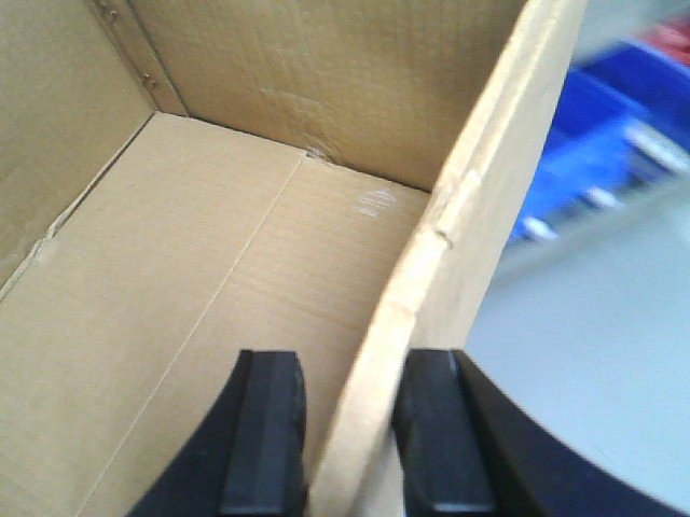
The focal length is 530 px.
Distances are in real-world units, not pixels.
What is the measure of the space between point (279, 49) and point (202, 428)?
263 millimetres

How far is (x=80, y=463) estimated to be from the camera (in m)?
0.289

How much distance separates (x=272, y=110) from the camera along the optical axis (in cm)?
35.6

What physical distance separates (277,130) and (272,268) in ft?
0.346

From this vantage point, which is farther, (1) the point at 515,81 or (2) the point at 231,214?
(2) the point at 231,214

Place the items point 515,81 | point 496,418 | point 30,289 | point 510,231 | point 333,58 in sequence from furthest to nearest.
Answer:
1. point 30,289
2. point 333,58
3. point 510,231
4. point 515,81
5. point 496,418

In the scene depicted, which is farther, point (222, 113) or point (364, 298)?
point (222, 113)

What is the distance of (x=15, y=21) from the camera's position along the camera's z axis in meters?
0.303

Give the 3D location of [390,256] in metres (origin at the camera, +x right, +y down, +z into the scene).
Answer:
(0.028, 0.009, 0.317)

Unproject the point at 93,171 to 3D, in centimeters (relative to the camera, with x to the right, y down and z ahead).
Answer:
(-18.7, -5.2, 39.7)

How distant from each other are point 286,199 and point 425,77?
0.136 meters

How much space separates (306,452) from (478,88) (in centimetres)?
19.4

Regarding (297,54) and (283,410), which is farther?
(297,54)

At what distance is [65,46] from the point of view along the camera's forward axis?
1.114 feet

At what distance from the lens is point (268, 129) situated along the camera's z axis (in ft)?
1.254

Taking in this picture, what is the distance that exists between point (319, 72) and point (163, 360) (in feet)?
0.626

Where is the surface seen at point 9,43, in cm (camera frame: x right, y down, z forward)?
(-19.5, -11.5, 30.9)

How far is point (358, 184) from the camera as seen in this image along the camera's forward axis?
0.368m

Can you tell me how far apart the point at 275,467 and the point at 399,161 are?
27.9 cm

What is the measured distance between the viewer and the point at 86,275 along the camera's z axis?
13.99 inches

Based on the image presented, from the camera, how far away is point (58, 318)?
34.1cm

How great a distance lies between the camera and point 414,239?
113 mm

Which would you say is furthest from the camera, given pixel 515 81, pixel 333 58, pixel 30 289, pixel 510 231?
pixel 30 289
